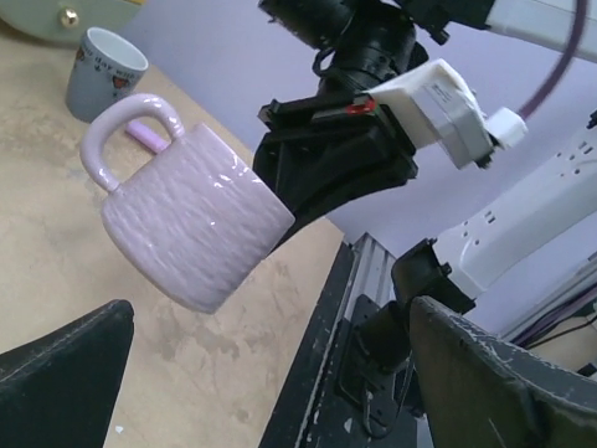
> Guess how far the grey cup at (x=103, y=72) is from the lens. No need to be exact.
0.50 m
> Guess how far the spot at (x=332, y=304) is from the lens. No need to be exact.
0.62 m
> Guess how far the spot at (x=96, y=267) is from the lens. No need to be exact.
0.40 m
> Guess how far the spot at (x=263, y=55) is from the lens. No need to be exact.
0.77 m
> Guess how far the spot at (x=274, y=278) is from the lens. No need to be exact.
0.58 m
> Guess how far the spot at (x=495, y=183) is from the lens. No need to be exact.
0.76 m
